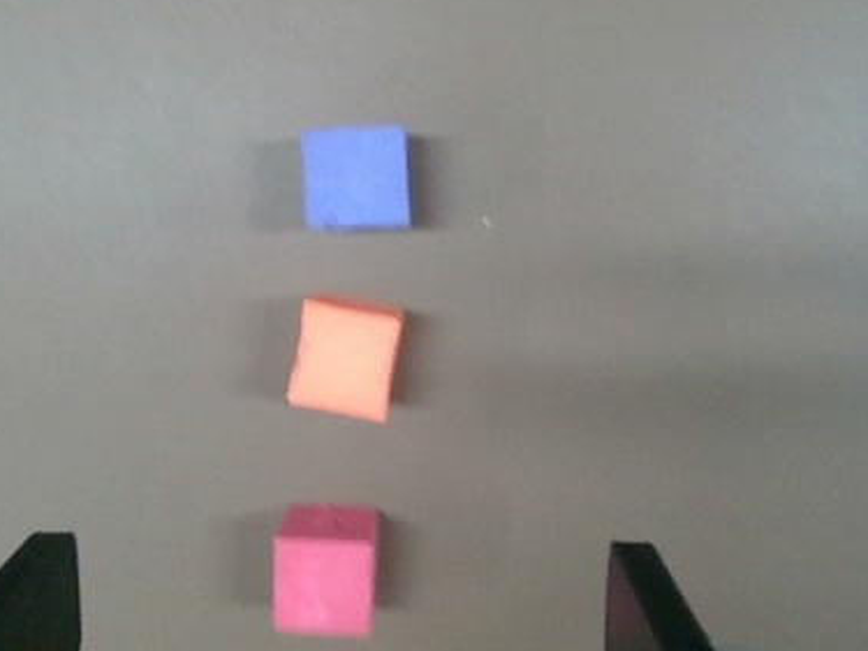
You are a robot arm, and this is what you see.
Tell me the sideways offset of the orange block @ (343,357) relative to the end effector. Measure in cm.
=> left 2.6 centimetres
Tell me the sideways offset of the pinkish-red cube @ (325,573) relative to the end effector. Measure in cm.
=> left 3.7 centimetres
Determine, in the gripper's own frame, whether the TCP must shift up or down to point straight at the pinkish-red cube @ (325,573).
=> down
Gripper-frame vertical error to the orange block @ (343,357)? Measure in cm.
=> down 3.9 centimetres
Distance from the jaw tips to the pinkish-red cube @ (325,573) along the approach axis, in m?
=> about 0.373 metres
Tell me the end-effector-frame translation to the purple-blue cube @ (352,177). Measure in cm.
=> left 1.9 centimetres, up 7.4 centimetres, forward 37.5 centimetres
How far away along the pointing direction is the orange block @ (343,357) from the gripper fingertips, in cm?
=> about 39.9 centimetres
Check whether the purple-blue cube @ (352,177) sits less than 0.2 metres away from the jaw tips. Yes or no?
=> no
